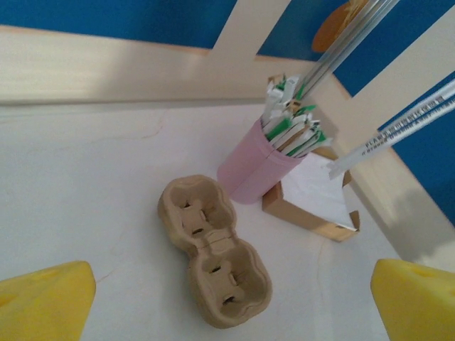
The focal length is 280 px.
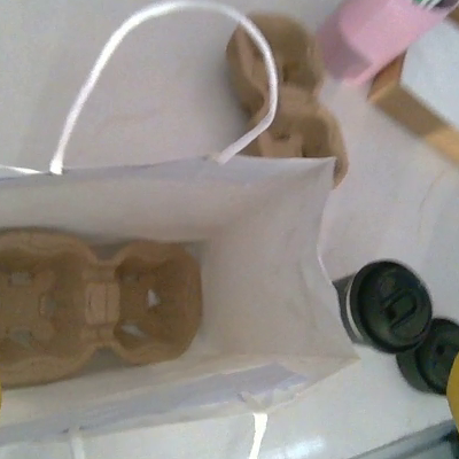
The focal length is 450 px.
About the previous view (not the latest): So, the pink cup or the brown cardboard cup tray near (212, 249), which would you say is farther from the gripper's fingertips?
the pink cup
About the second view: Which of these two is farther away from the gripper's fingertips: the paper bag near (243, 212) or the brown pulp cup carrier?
the brown pulp cup carrier
